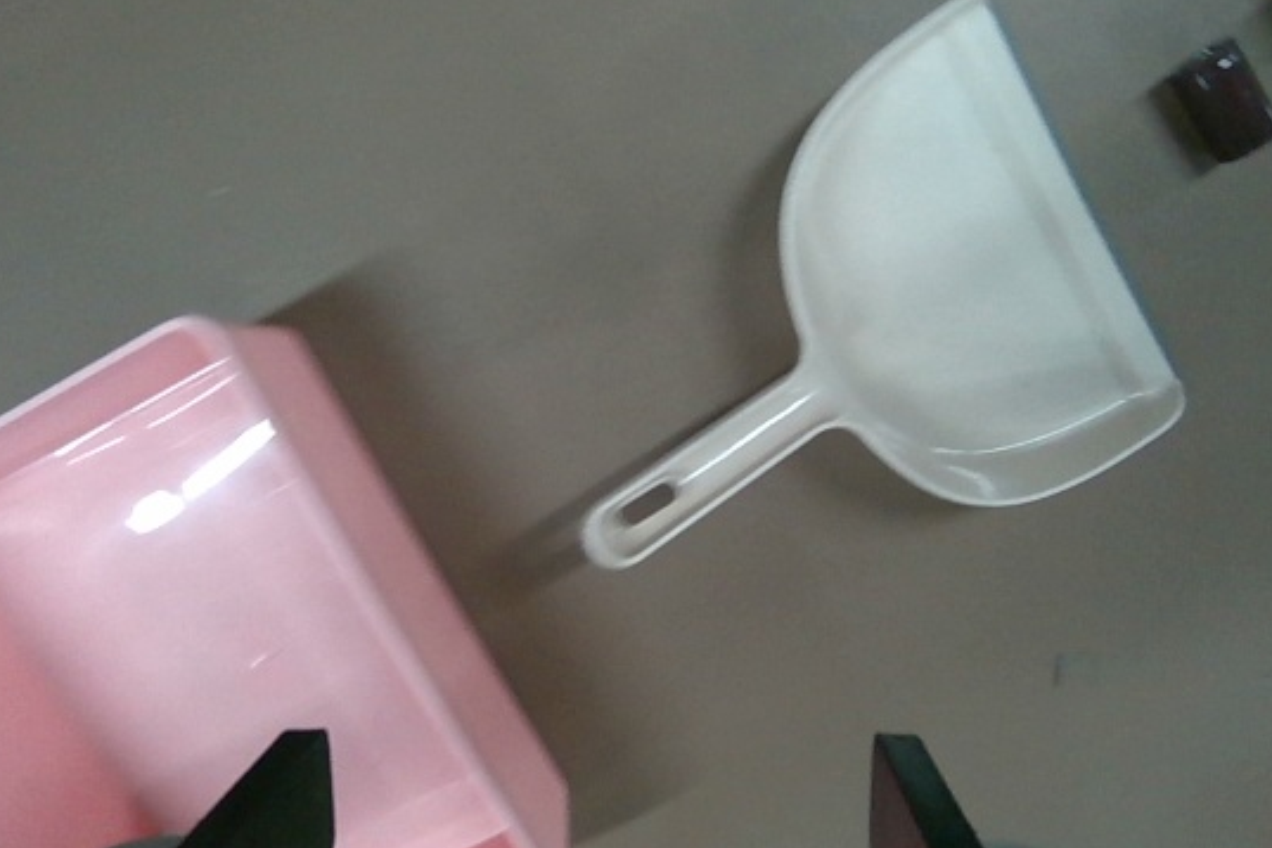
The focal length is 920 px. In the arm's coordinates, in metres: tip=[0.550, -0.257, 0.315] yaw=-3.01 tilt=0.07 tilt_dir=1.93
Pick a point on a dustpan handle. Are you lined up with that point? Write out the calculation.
Dustpan handle: at (685, 484)
Where the gripper would land: (626, 493)
Gap right in the picture ≈ 0.026 m
Gap up in the picture ≈ 0.004 m
Picture right, in the arm's axes = (cos(yaw), sin(yaw)) = (cos(-3.01), sin(-3.01)) = (-0.991, -0.131)
Picture up, in the arm's axes = (-sin(yaw), cos(yaw)) = (0.131, -0.991)
Move = gap right × picture right + gap up × picture up = 0.026 × (-0.991, -0.131) + 0.004 × (0.131, -0.991) = (-0.025, -0.007) m
Target = tip + move = (0.550, -0.257) + (-0.025, -0.007) = (0.525, -0.264) m
Length of the move = √((-0.025)² + (-0.007)²) = 0.026 m
Lined up (within 0.02 m)? 0.026 ≥ 0.02, so no
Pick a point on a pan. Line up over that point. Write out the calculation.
Pan: at (974, 335)
Where the gripper would land: (626, 493)
Gap right in the picture ≈ 0.177 m
Gap up in the picture ≈ 0.063 m
Picture right, in the arm's axes = (cos(yaw), sin(yaw)) = (cos(-3.01), sin(-3.01)) = (-0.991, -0.131)
Picture up, in the arm's axes = (-sin(yaw), cos(yaw)) = (0.131, -0.991)
Move = gap right × picture right + gap up × picture up = 0.177 × (-0.991, -0.131) + 0.063 × (0.131, -0.991) = (-0.167, -0.086) m
Target = tip + move = (0.550, -0.257) + (-0.167, -0.086) = (0.383, -0.343) m
Length of the move = √((-0.167)² + (-0.086)²) = 0.188 m
Lined up already (within 0.02 m)? 0.188 ≥ 0.02, so no
